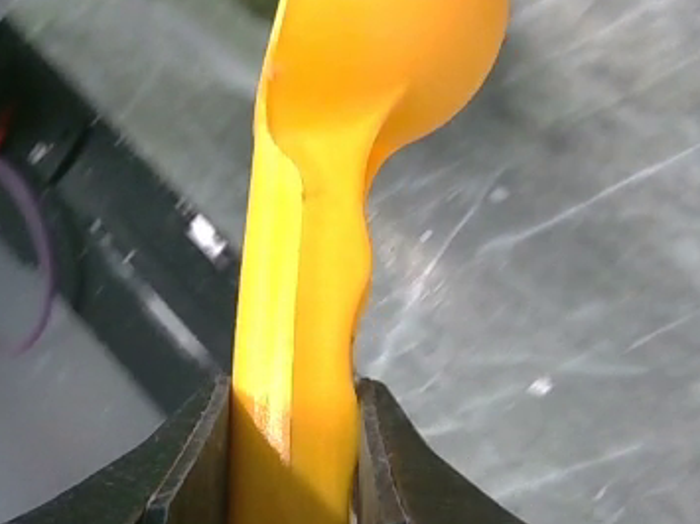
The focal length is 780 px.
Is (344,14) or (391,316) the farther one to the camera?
(391,316)

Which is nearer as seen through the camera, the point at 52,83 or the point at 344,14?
the point at 344,14

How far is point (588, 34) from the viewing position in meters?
0.411

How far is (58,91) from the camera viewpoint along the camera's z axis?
538mm

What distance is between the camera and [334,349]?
12.9cm

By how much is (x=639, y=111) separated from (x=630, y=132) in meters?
0.012

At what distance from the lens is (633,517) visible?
0.405m

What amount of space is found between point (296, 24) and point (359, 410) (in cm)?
6.7

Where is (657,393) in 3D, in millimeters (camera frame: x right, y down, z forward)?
(158, 68, 400)

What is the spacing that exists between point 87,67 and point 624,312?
384mm

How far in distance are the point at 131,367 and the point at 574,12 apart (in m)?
0.350

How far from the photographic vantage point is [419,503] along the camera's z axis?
8.4 cm

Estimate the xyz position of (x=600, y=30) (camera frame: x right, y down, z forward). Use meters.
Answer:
(0.129, -0.119, 0.408)

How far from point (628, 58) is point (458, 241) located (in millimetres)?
128

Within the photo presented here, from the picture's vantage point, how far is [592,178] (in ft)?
1.347

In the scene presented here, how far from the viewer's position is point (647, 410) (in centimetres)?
40.2

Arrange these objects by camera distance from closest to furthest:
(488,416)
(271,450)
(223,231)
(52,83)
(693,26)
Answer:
1. (271,450)
2. (693,26)
3. (488,416)
4. (223,231)
5. (52,83)

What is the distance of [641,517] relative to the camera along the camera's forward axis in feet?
1.324

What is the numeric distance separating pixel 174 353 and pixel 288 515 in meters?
0.403

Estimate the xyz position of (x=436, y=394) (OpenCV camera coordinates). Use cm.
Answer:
(4.9, 7.7, 44.4)

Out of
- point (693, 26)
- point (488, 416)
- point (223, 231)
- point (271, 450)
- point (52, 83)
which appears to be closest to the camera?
point (271, 450)

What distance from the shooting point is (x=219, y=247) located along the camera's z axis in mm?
496

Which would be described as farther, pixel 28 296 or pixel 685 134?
pixel 28 296
